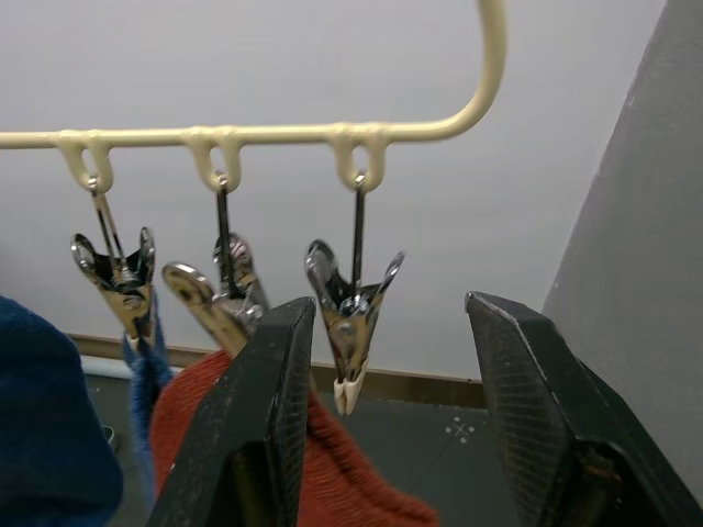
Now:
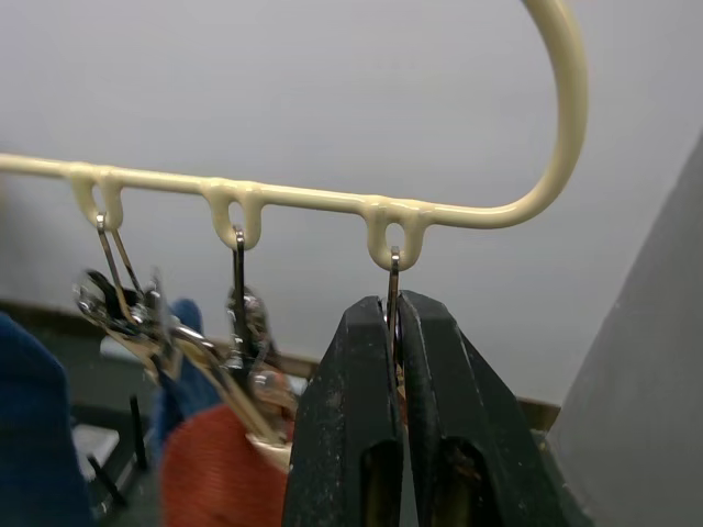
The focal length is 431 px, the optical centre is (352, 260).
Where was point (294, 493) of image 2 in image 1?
on the gripper
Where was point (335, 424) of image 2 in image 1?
on the gripper
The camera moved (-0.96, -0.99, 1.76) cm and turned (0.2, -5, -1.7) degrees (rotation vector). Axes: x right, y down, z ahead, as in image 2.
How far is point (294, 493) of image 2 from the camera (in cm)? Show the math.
Same point in image 1: it moves with the camera, so can't triangulate
Depth ≈ 5.7 cm
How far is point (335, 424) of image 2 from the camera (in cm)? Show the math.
Same point in image 1: it moves with the camera, so can't triangulate
Depth ≈ 6.3 cm
